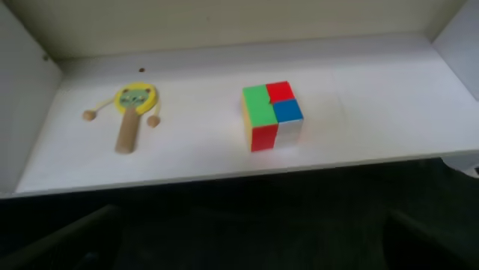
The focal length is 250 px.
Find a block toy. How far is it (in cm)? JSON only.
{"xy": [272, 111], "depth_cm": 23.9}
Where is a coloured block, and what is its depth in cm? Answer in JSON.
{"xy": [280, 91], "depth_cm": 25.3}
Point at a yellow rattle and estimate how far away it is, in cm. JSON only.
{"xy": [135, 98], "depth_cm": 30.2}
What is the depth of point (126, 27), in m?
0.322
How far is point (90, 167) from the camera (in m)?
0.264
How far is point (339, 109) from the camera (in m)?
0.304
